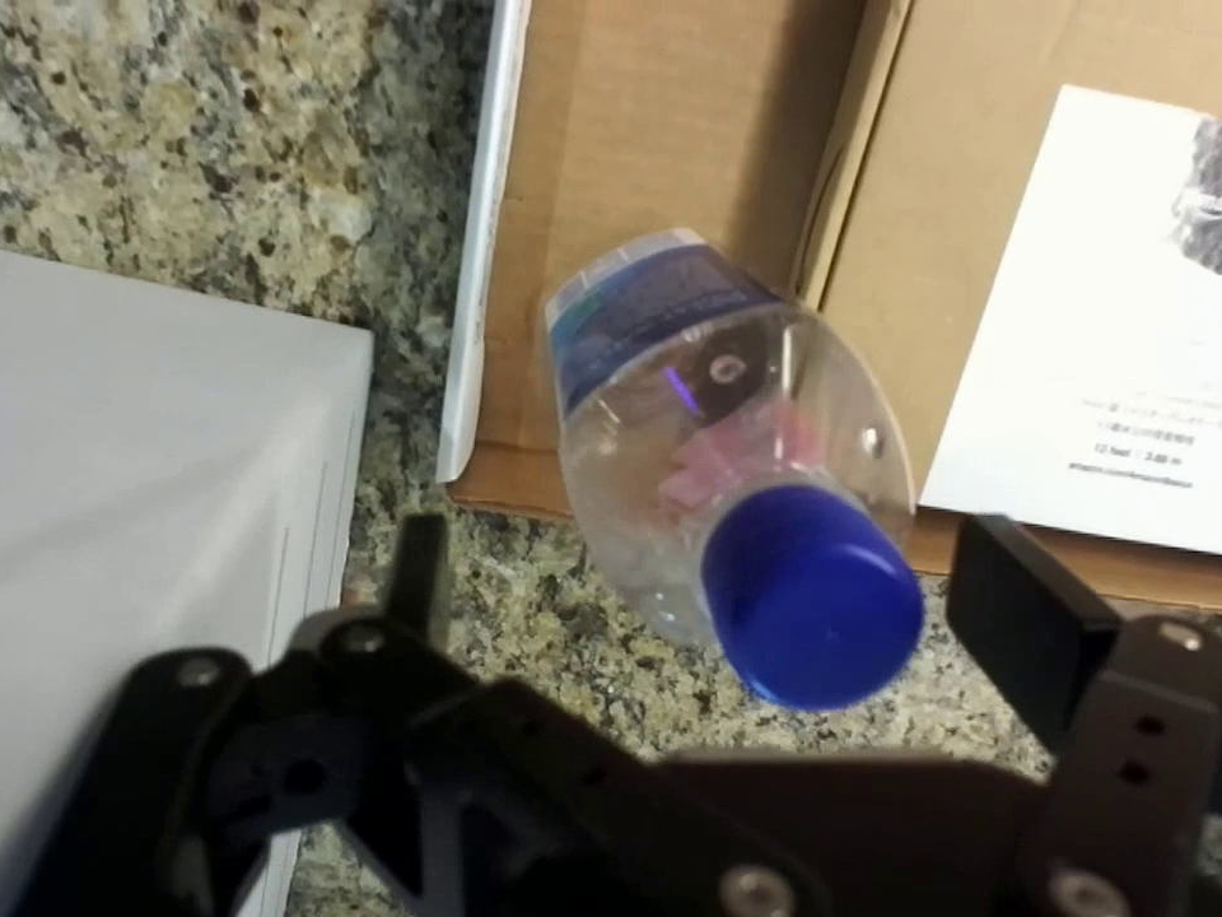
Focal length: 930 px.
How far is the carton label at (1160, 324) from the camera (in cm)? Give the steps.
Actual size ~ 12.9 cm
Edges: (1118, 537), (1203, 114)
Apparent size = sqrt((1203 - 1118)**2 + (537 - 114)**2) = 431 px
Depth = focal length * actual size / apparent size = 930 * 12.9 / 431 = 27.8 cm
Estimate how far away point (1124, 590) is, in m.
0.300
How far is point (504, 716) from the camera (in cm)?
9.3
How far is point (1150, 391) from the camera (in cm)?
28.7
